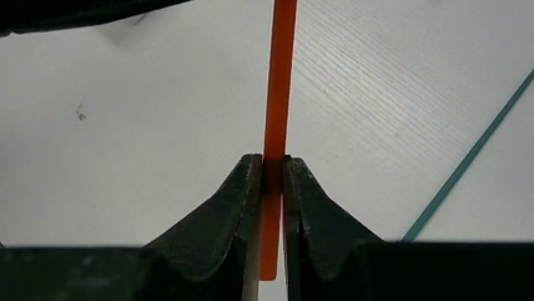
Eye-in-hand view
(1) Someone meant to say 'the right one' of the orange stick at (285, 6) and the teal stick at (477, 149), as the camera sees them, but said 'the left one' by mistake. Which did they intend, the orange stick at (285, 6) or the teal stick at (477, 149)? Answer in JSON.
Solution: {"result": "the teal stick"}
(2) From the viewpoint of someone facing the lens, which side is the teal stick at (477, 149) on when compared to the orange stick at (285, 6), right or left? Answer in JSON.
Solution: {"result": "left"}
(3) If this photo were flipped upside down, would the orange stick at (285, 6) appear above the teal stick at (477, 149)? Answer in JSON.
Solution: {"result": "no"}
